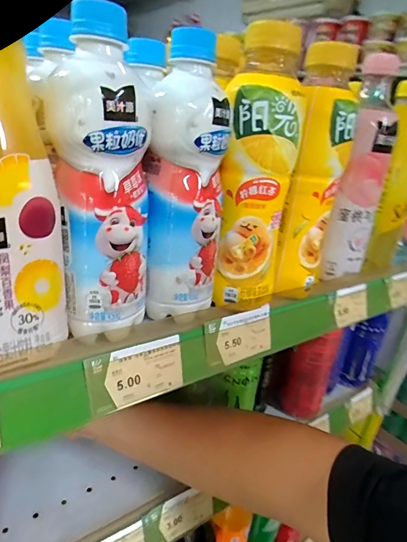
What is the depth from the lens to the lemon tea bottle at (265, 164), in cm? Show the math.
Edge pixels: (270, 20), (250, 301)
Physical size across the line of sight ≈ 22.4 cm
Apparent size = √((270 − 250)² + (301 − 20)²) = 282 px
Focal length ≈ 370 px
Distance = focal length × physical size / apparent size = 370 × 22.4 / 282 = 29.4 cm
